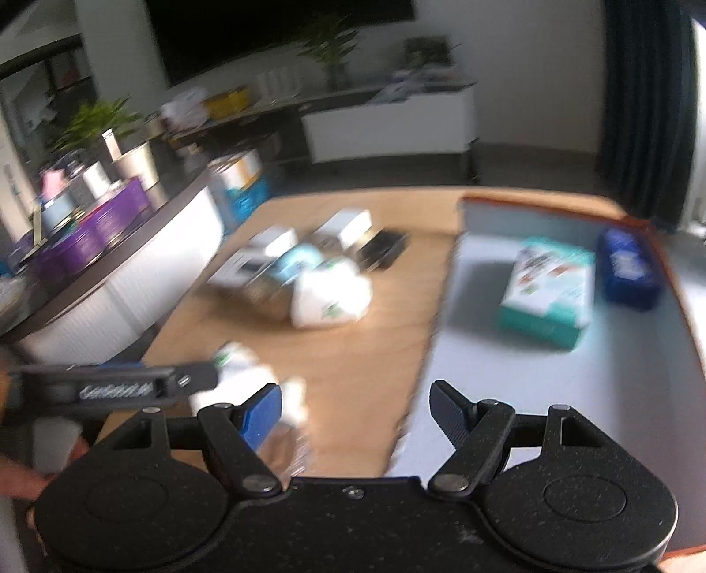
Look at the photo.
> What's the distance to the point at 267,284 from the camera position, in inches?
Around 11.2 in.
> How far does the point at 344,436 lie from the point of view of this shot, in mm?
Close to 212 mm.
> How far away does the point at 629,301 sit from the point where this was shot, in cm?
I'd estimate 22.3 cm.
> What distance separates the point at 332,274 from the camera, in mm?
It's roughly 264 mm from the lens.
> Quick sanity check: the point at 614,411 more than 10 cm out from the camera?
Yes
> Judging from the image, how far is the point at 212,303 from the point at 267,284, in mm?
I get 102 mm.
